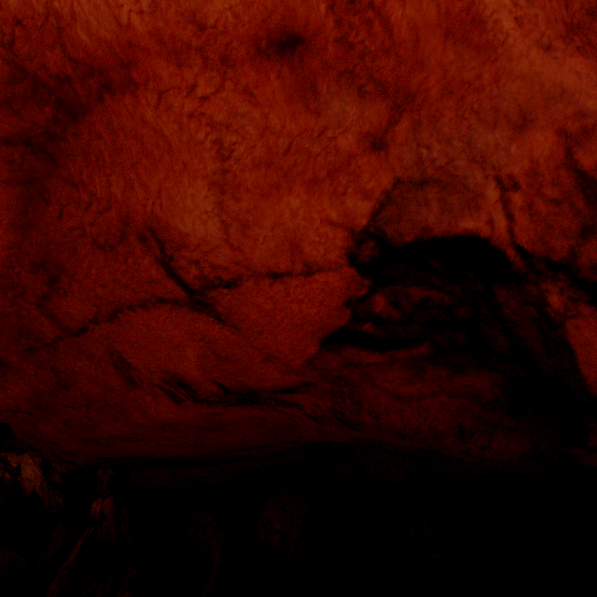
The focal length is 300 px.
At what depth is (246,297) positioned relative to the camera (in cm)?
282

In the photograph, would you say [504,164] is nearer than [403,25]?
No

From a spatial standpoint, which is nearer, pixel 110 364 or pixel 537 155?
pixel 537 155

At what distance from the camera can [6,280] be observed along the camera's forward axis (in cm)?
279

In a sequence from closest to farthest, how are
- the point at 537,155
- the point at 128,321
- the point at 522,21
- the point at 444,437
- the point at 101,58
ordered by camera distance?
the point at 101,58 → the point at 522,21 → the point at 537,155 → the point at 128,321 → the point at 444,437

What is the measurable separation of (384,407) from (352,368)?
0.76 meters

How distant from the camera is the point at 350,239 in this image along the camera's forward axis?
2.60 meters

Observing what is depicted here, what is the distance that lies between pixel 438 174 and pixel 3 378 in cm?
523

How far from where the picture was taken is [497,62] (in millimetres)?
2162

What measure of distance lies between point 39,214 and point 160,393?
2.20 meters

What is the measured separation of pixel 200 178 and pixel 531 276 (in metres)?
3.03

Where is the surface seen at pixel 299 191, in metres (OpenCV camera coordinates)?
(0.01, -0.85, 2.38)

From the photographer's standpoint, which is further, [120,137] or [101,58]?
[120,137]

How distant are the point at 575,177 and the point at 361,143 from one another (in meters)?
1.87

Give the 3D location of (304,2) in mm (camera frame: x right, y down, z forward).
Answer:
(38, -1848, 1862)

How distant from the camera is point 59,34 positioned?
192 centimetres

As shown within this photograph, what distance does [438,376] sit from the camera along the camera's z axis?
3201 millimetres

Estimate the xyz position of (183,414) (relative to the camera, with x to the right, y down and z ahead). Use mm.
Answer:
(-1450, 1462, 3758)

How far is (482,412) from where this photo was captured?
11.0 feet

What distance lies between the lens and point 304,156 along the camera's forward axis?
7.45 feet

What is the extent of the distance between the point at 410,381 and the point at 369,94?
2.76 meters

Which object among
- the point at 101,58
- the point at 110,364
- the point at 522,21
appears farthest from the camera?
the point at 110,364

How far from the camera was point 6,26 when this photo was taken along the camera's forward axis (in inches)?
74.2
